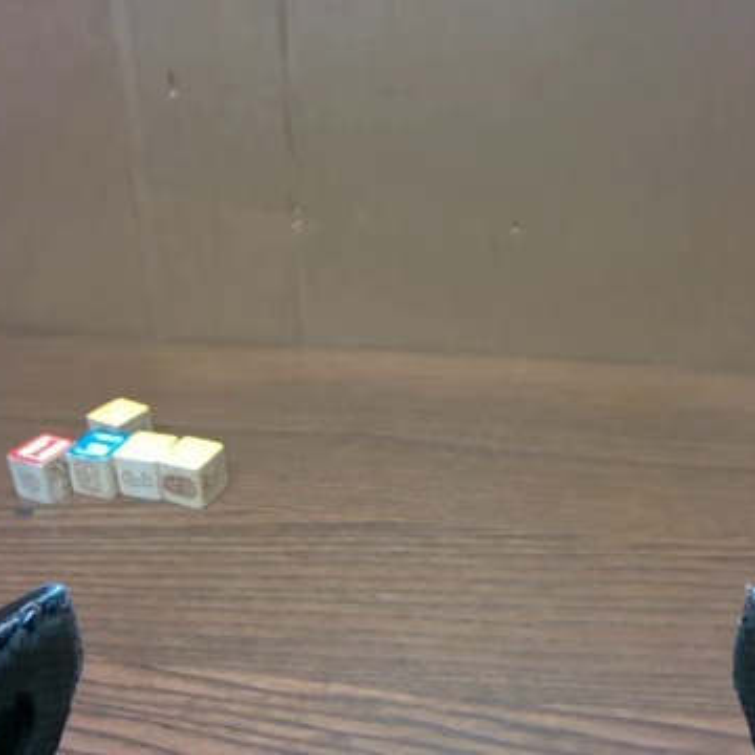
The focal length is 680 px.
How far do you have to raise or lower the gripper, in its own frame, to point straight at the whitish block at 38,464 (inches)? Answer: It's 5.9 inches down.
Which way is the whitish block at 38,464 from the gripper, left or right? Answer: Pretty sure it's left.
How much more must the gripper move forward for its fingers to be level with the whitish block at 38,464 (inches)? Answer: About 10.9 inches.
